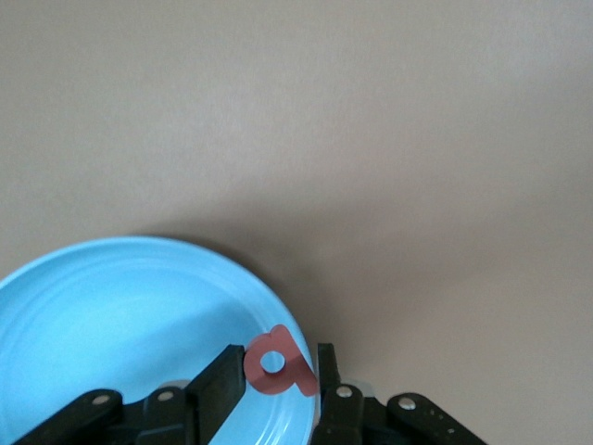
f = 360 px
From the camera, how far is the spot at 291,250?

It's about 0.225 metres away.

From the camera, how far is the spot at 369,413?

It's about 0.111 metres away.

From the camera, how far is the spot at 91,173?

It's about 0.201 metres away.

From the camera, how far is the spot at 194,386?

It's about 0.118 metres away.

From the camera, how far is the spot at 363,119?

It's about 0.224 metres away.

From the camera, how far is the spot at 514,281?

It's about 0.255 metres away.

